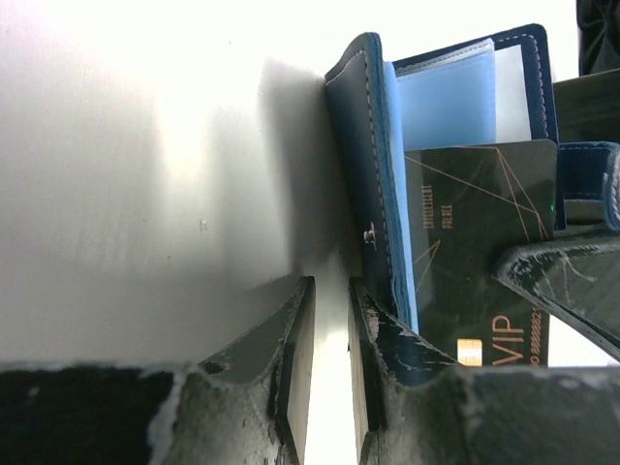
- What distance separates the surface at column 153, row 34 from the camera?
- Close to 4.5 in.
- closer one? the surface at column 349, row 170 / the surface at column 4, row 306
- That would be the surface at column 4, row 306.
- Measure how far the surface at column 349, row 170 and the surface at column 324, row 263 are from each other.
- The distance is about 1.4 in.
